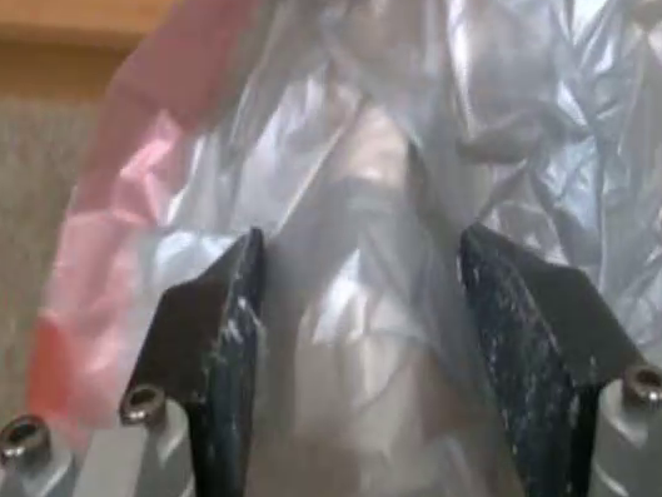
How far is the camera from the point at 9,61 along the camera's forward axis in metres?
0.45

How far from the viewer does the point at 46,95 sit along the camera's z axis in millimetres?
464

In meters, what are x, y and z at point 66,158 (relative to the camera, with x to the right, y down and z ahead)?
(-0.197, -0.050, 0.446)

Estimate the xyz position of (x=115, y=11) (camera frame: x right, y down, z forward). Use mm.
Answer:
(-161, -132, 446)

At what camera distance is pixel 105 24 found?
1.445 ft

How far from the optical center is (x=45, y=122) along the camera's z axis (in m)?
0.46

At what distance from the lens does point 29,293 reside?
40.0 centimetres

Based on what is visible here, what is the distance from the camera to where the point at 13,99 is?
460 millimetres

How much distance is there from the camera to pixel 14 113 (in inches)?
17.91

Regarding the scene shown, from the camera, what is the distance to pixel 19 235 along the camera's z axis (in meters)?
0.41

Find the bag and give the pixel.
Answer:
[595,83]
